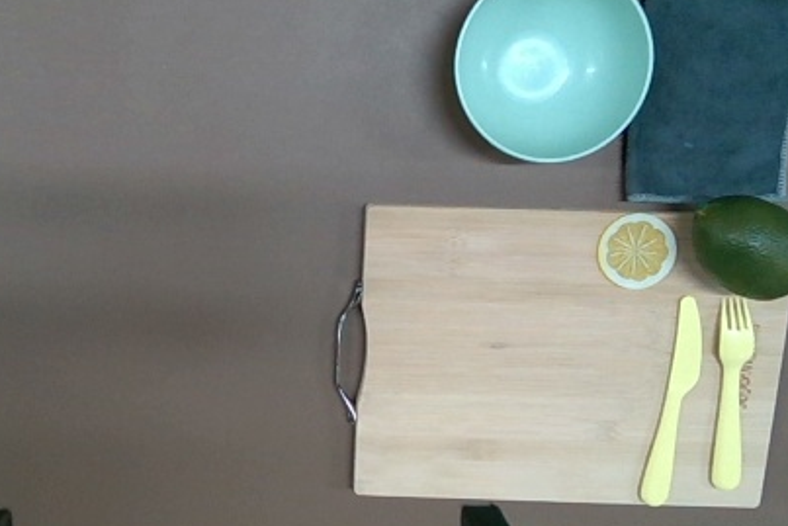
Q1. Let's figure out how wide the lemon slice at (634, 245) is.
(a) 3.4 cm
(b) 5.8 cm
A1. (b)

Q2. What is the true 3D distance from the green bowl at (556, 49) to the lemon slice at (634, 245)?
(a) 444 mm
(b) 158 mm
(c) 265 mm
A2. (b)

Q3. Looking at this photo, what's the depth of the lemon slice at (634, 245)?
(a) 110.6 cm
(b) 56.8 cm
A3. (b)

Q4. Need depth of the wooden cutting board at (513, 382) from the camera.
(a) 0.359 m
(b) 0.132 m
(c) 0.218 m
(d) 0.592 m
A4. (d)

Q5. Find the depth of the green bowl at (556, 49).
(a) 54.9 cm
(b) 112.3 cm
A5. (a)

